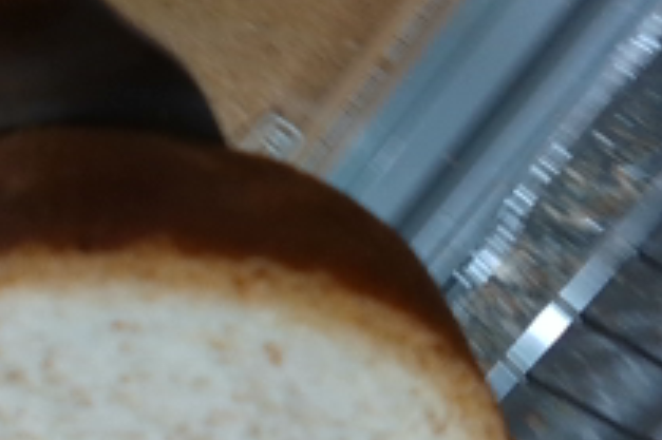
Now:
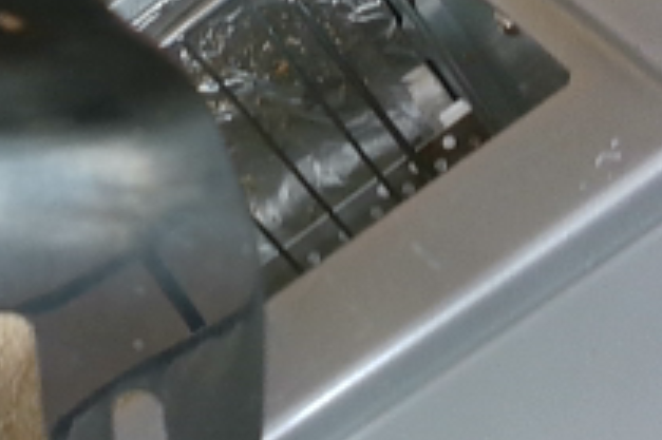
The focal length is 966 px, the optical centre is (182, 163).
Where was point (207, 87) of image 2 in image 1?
[636, 168]
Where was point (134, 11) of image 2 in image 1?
[554, 122]
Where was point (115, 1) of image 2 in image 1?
[526, 117]
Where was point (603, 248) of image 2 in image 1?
out of view
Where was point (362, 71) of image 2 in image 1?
out of view
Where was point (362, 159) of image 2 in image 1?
out of view
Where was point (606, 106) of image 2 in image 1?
out of view
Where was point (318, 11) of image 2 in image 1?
out of view
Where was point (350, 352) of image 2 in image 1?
out of view
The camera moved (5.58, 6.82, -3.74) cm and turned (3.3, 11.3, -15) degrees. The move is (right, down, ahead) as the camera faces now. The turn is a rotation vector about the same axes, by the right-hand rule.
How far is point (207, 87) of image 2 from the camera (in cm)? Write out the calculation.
In image 1: (636, 168)
Lens distortion: small
With the camera's turn undone = (636, 168) rotated by (-3.3, -11.3, 15) degrees = (402, 307)
Shift in y = 307 - 87 = 220 px
Pixels from centre = 307 - 163 = 144 px
Depth = (focal length × move down - pixels from centre × move ahead) / shift = (966 × 6.82 - 144 × (-3.74)) / 220 = (6588.12 - (-538.56)) / 220 = 7126.68 / 220 = 32.4 cm
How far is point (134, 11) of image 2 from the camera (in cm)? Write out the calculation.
In image 1: (554, 122)
Lens distortion: small
With the camera's turn undone = (554, 122) rotated by (-3.3, -11.3, 15) degrees = (342, 247)
Shift in y = 247 - 11 = 236 px
Pixels from centre = 247 - 163 = 84 px
Depth = (focal length × move down - pixels from centre × move ahead) / shift = (966 × 6.82 - 84 × (-3.74)) / 236 = (6588.12 - (-314.16)) / 236 = 6902.28 / 236 = 29.2 cm
